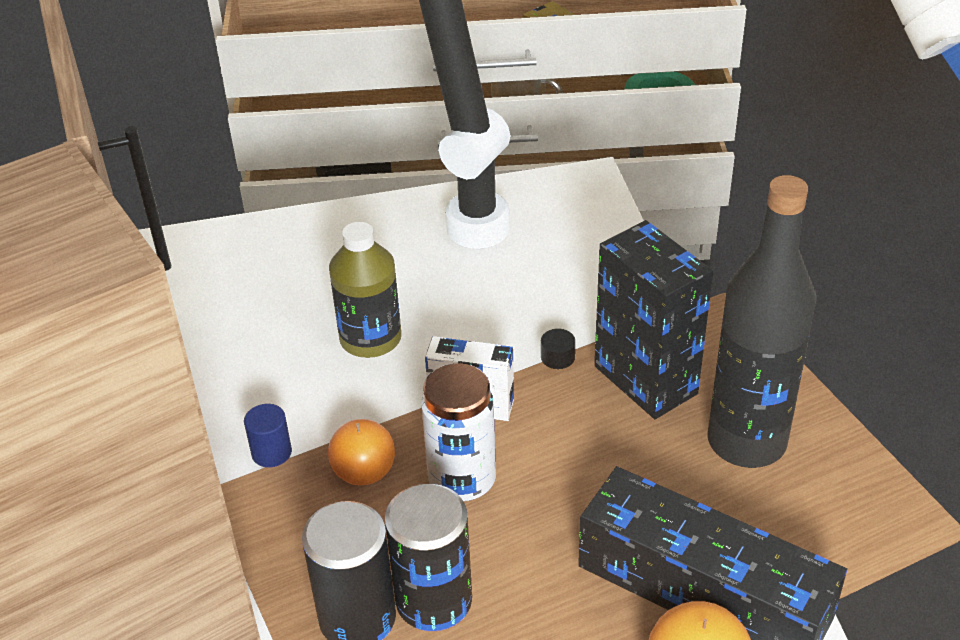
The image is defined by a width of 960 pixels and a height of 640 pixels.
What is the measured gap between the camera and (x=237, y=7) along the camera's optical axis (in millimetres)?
2113

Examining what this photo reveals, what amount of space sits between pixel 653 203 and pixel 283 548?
3.785 ft

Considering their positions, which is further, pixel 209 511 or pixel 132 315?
pixel 209 511

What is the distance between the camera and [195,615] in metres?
1.02

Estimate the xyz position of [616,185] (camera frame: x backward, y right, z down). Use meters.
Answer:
(-1.545, 0.161, -0.159)

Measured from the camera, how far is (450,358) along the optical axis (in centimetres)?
123.7

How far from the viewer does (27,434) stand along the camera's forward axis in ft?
2.69

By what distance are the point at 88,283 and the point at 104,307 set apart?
0.69 inches

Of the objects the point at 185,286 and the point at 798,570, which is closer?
the point at 798,570

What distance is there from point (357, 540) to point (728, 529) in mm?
307

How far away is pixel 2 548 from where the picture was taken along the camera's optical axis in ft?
2.83

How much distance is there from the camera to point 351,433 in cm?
119.6

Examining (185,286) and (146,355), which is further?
(185,286)

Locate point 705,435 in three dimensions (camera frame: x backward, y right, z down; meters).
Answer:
(-1.256, 0.216, 0.111)

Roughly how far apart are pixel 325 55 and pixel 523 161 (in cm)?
44.9

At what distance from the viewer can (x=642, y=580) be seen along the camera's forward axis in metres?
1.11

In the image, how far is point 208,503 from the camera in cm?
95.0
